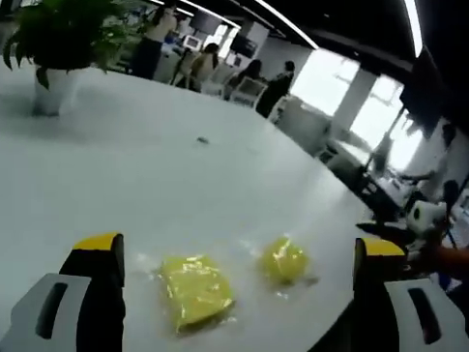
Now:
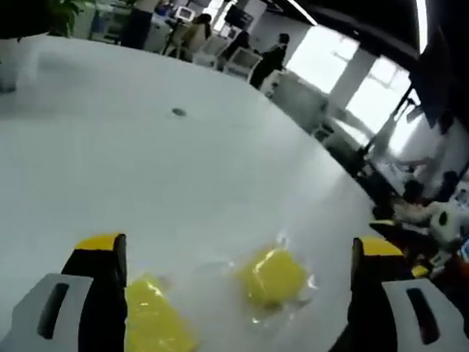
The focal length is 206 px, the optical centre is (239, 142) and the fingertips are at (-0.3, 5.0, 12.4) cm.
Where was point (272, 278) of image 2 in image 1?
[286, 259]
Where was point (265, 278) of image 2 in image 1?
[280, 258]
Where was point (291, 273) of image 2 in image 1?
[301, 256]
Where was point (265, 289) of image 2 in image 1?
[280, 267]
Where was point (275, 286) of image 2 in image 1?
[288, 265]
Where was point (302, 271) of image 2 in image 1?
[309, 258]
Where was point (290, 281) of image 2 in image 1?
[301, 262]
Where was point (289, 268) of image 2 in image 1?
[299, 253]
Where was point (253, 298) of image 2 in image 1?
[273, 273]
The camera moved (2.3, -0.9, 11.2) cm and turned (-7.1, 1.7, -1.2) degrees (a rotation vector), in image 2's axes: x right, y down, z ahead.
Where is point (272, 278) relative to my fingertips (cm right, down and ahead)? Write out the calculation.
In image 1: (286, 259)
Lens distortion: too large to triangulate
Estimated depth: about 20.3 cm
Right of the camera: about 3.8 cm
Down from the camera: about 16.1 cm
Offset = (right, down, depth) - fingertips = (3.8, 16.1, 20.3) - (-0.3, 5.0, 12.4) = (4.1, 11.1, 7.9) cm
Would closing now pinch that exact spot? no
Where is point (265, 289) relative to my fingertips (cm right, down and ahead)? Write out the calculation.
In image 1: (280, 267)
Lens distortion: too large to triangulate
Estimated depth: about 18.9 cm
Right of the camera: about 2.9 cm
Down from the camera: about 16.7 cm
Offset = (right, down, depth) - fingertips = (2.9, 16.7, 18.9) - (-0.3, 5.0, 12.4) = (3.2, 11.7, 6.5) cm
Would closing now pinch that exact spot? no
